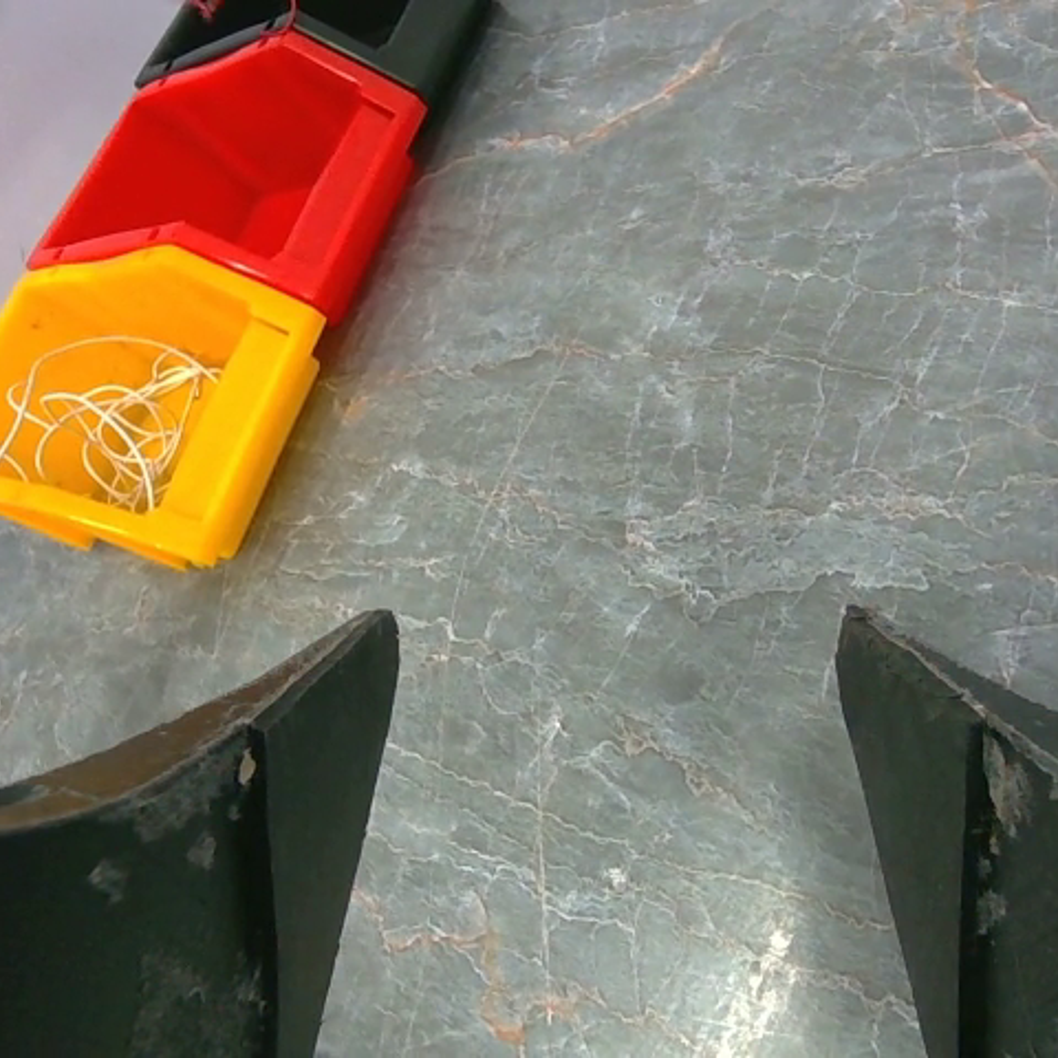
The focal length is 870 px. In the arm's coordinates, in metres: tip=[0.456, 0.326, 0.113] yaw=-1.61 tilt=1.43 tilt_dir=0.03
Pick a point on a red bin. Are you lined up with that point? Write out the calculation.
Red bin: pixel (261, 159)
Going straight down, the gripper lands at: (784, 767)
Error right in the picture ≈ -0.250 m
Error up in the picture ≈ 0.359 m
Picture right, in the arm's axes = (cos(yaw), sin(yaw)) = (cos(-1.61), sin(-1.61)) = (-0.039, -0.999)
Picture up, in the arm's axes = (-sin(yaw), cos(yaw)) = (0.999, -0.039)
Move = error right * picture right + error up * picture up = -0.250 * (-0.039, -0.999) + 0.359 * (0.999, -0.039) = (0.368, 0.236) m
Goal = tip + move = (0.456, 0.326) + (0.368, 0.236) = (0.824, 0.562) m
Distance to move = sqrt(0.368^2 + 0.236^2) = 0.437 m
Lined up (within 0.02 m)? 0.437 >= 0.02, so no
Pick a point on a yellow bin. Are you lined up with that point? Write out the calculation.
Yellow bin: pixel (250, 331)
Going straight down, the gripper lands at: (784, 767)
Error right in the picture ≈ -0.197 m
Error up in the picture ≈ 0.197 m
Picture right, in the arm's axes = (cos(yaw), sin(yaw)) = (cos(-1.61), sin(-1.61)) = (-0.039, -0.999)
Picture up, in the arm's axes = (-sin(yaw), cos(yaw)) = (0.999, -0.039)
Move = error right * picture right + error up * picture up = -0.197 * (-0.039, -0.999) + 0.197 * (0.999, -0.039) = (0.204, 0.189) m
Goal = tip + move = (0.456, 0.326) + (0.204, 0.189) = (0.660, 0.515) m
Distance to move = sqrt(0.204^2 + 0.189^2) = 0.278 m
Lined up (within 0.02 m)? 0.278 >= 0.02, so no
